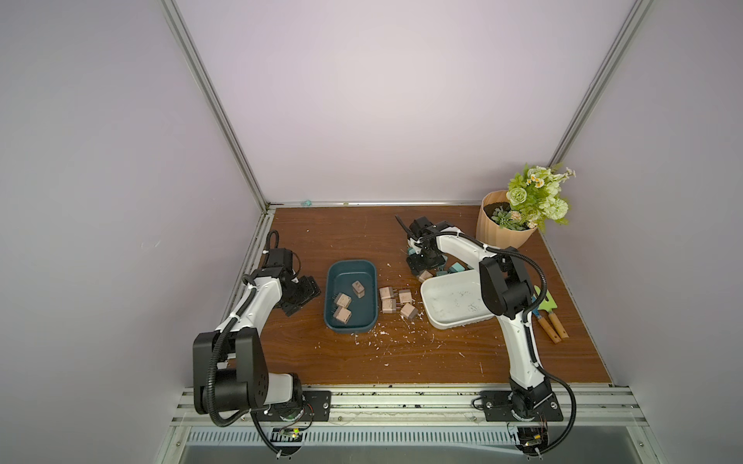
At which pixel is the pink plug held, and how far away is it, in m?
(342, 299), 0.916 m
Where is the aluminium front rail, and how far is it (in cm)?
(598, 406), 75.7 cm
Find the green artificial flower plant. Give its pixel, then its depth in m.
(533, 196), 0.871 m
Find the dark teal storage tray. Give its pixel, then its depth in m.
(341, 275), 0.995 m
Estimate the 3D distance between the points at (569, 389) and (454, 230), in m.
0.473
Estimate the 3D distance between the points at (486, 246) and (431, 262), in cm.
29.2
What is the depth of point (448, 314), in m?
0.912
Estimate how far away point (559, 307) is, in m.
0.916
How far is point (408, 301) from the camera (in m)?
0.916
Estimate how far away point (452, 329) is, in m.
0.880
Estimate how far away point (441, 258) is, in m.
0.941
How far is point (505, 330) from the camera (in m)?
0.627
